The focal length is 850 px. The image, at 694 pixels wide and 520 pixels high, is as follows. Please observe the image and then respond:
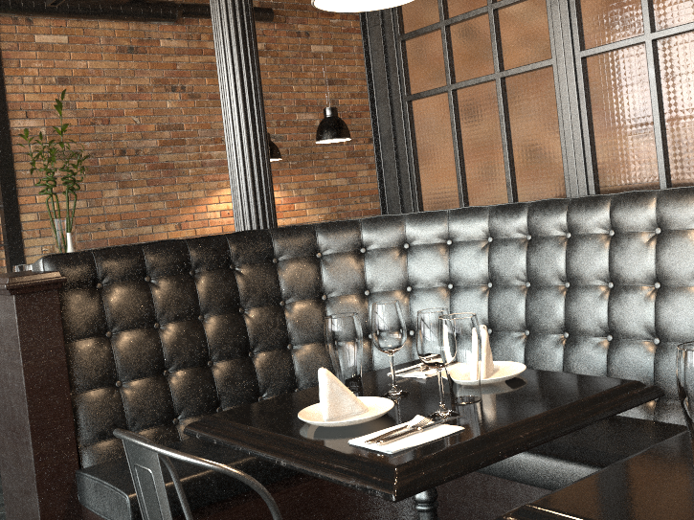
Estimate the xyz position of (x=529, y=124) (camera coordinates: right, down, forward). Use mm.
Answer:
(789, -582, 3613)

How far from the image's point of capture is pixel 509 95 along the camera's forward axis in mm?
3682

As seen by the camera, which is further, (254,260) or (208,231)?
(208,231)

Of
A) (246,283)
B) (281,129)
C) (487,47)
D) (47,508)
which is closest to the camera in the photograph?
(47,508)

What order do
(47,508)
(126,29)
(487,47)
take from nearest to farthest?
1. (47,508)
2. (487,47)
3. (126,29)

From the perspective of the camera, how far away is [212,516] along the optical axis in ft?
8.79

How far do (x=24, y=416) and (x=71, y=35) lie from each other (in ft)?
18.0

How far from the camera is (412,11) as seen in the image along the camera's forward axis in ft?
13.5

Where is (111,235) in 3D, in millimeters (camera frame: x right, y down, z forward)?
(-2099, -226, 7655)

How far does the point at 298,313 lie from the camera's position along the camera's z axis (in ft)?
11.1

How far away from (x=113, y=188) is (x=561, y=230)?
5518mm

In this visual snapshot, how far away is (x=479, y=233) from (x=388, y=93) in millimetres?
1282

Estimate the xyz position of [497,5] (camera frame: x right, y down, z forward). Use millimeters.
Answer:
(658, -1114, 3648)

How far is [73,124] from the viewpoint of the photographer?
7460 millimetres

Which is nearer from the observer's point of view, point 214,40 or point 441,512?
point 441,512

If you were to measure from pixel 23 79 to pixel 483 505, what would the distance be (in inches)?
236

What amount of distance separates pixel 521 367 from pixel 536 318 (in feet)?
2.43

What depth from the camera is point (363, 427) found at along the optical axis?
195cm

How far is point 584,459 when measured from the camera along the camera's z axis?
2.32 meters

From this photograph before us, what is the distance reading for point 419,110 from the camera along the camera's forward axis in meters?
4.16

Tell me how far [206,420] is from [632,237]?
1466 mm

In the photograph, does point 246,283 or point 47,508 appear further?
point 246,283

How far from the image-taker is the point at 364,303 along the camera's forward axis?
135 inches
